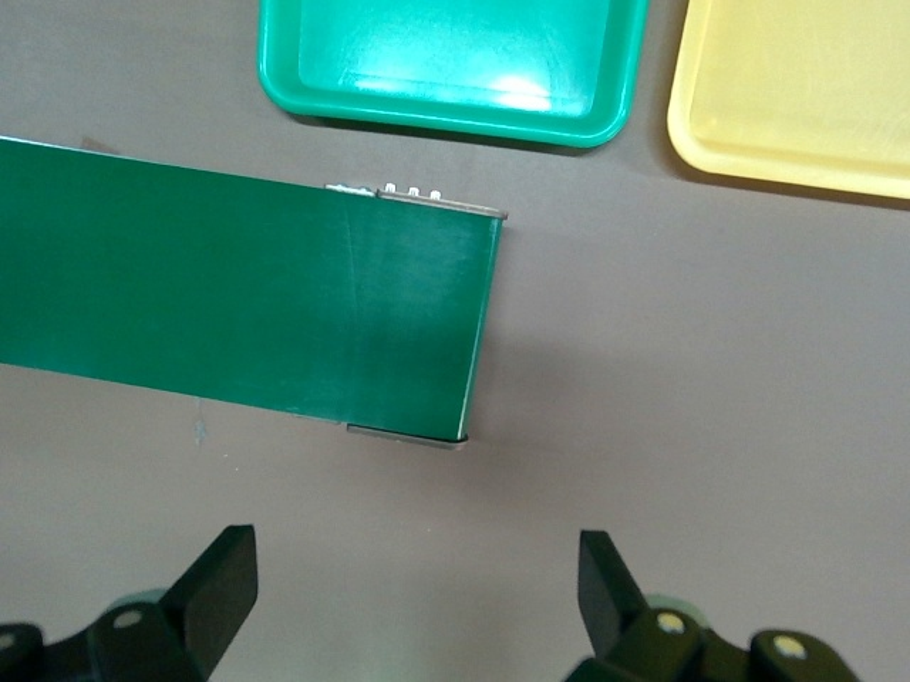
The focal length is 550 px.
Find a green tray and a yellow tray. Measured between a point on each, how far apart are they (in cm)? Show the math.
Green tray: pixel (529, 70), depth ≈ 38.2 cm
Yellow tray: pixel (791, 88), depth ≈ 37.5 cm
Offset in the image plane ≈ 18.0 cm
Depth offset = 38.2 − 37.5 = 0.7 cm
Total distance = √(offset in the image plane² + depth offset²) = √(18.0² + 0.7²) = 18.0 cm
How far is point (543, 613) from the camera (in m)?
0.473
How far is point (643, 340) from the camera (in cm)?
41.9
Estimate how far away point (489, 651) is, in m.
0.485
